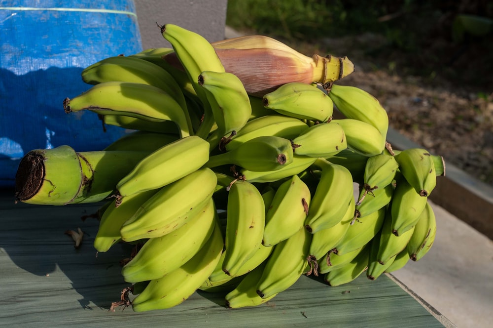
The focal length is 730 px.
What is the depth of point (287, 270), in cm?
97.7
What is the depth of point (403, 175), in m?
1.04
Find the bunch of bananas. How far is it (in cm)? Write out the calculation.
Location: (240, 172)
Opposite edges: (30, 151), (427, 199)
Size in the image = sqrt((427 - 30)**2 + (199 - 151)**2) = 400 px
True size ~ 53.0 cm
Distance from the camera = focal length * true size / size in the image = 730 * 53.0 / 400 = 96.7 cm
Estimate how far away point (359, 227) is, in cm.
102.6
